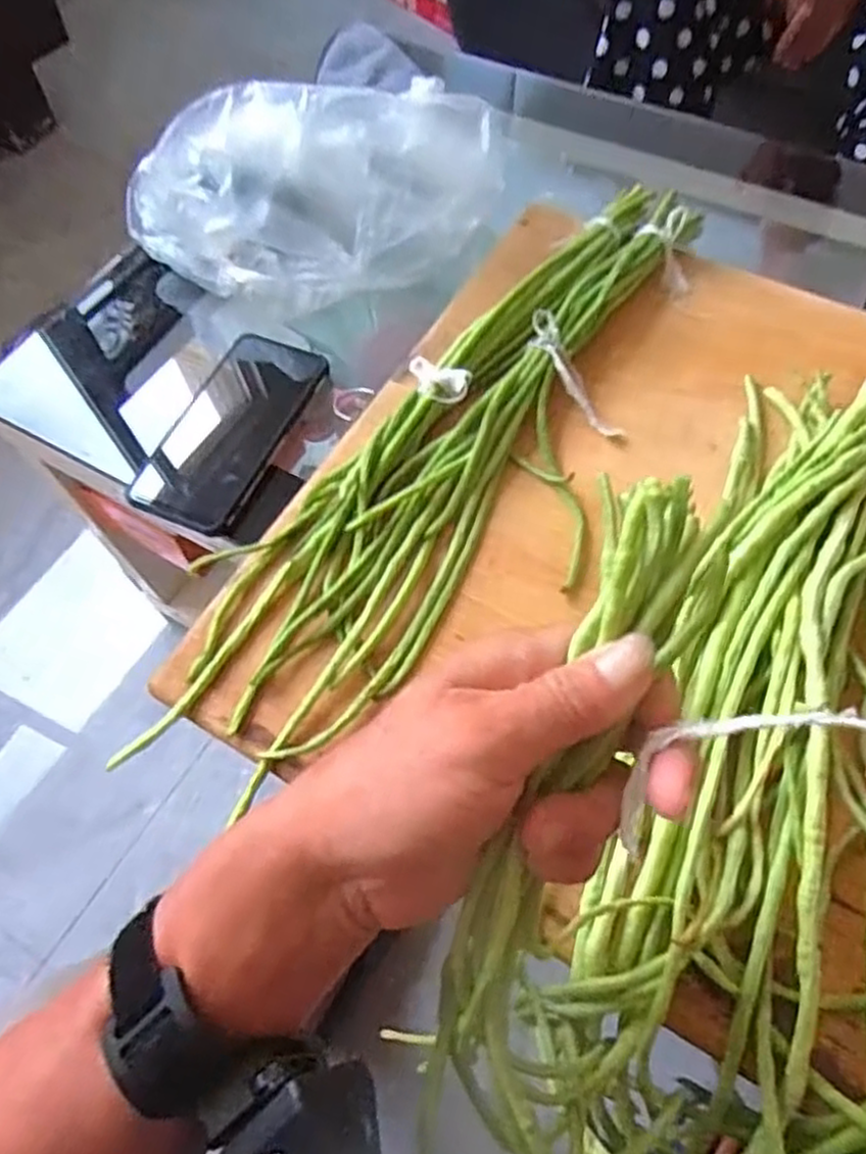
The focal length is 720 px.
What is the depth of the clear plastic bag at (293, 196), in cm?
55.8
